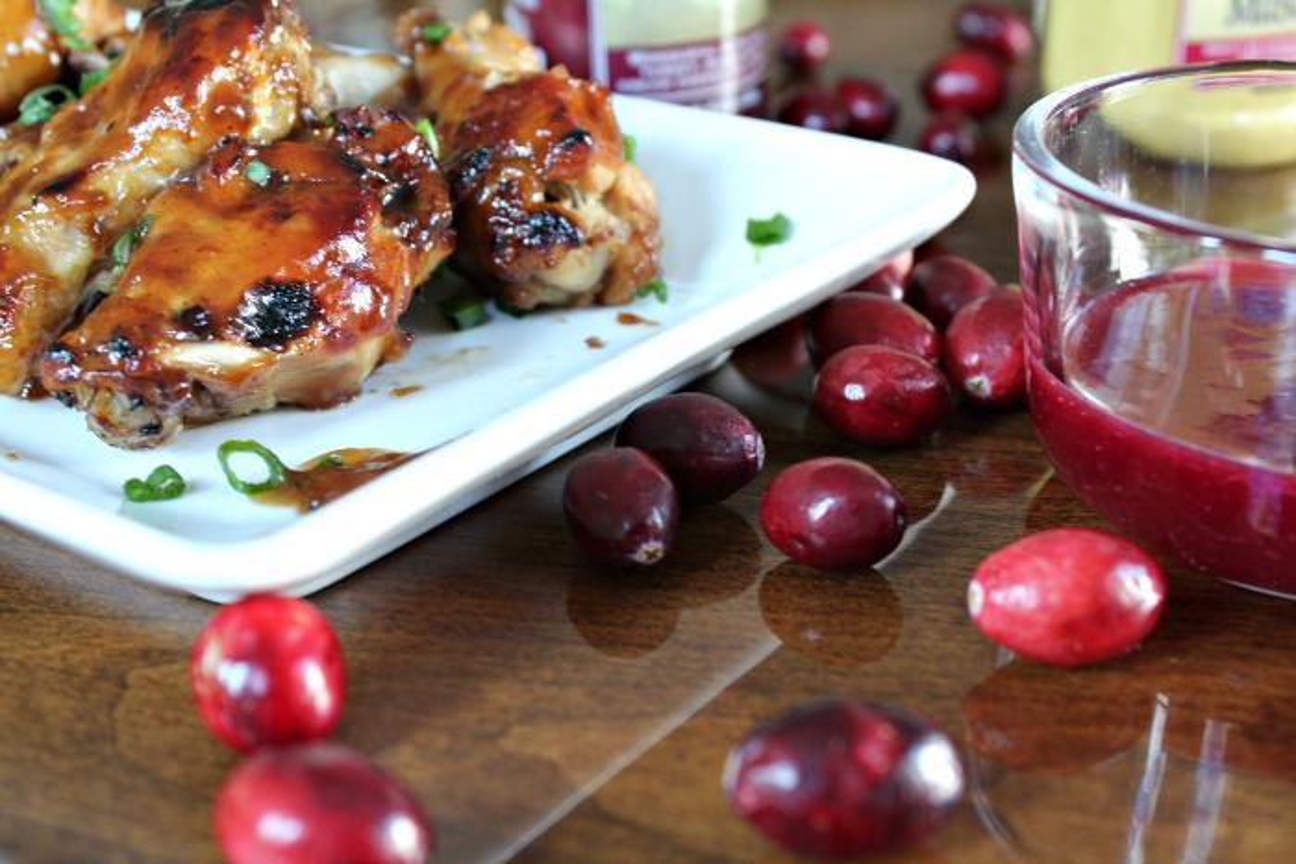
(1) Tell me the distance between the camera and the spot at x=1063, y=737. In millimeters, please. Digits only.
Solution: 267
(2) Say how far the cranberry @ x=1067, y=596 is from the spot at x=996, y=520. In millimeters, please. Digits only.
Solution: 40
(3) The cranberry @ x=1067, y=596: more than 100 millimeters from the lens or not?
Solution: Yes.
